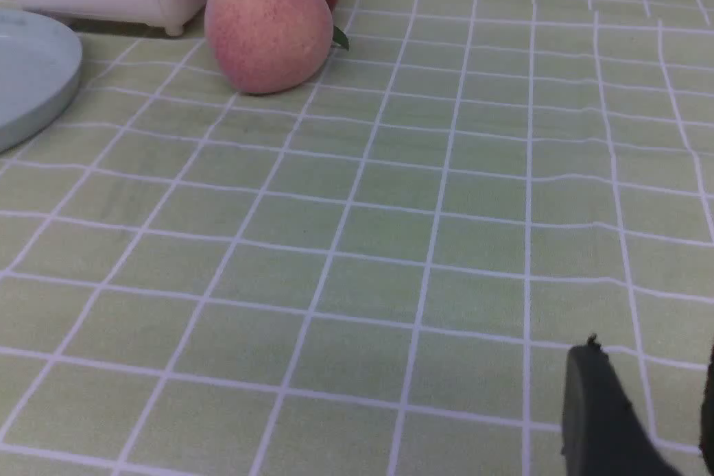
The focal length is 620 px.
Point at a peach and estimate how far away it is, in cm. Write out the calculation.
Position in the image: (268, 17)
Edges: (206, 38), (332, 38)
Apparent span = 332 − 206 = 126 px
Physical span ≈ 7.7 cm
Distance from the camera = focal length × physical span ÷ apparent span = 620 × 7.7 ÷ 126 = 37.9 cm
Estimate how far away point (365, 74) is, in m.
0.435
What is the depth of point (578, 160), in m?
0.364
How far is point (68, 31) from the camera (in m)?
0.429
